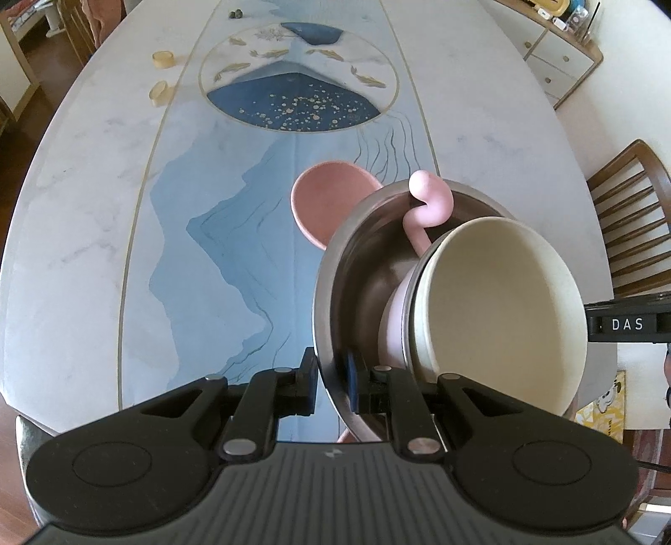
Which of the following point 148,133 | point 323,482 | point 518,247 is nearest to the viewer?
point 323,482

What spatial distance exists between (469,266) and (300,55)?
34.8cm

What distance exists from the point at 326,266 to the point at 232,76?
0.968ft

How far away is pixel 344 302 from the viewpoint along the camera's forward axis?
0.535 feet

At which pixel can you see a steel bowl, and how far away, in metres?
(361, 268), 0.170 metres

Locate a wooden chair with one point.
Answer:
(629, 218)

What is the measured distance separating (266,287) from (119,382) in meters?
0.147

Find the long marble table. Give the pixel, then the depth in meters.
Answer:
[76,235], 0.221 meters

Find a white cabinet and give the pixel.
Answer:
(558,55)

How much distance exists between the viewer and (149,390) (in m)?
0.202

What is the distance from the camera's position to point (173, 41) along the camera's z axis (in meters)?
0.308

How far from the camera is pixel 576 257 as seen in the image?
0.309 metres

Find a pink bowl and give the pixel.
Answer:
(327, 201)

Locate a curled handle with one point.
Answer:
[432, 206]

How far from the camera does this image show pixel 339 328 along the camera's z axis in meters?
0.153

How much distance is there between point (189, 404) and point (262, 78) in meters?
0.351

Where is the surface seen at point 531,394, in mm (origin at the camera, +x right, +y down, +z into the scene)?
(111, 64, 140)

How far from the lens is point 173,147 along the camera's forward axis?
0.261 meters

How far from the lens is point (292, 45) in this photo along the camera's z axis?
330 millimetres

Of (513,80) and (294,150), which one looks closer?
(294,150)

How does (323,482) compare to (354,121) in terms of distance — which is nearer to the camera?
(323,482)

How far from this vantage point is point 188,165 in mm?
258

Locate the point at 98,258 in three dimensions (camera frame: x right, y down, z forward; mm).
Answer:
(-207, -19, 221)
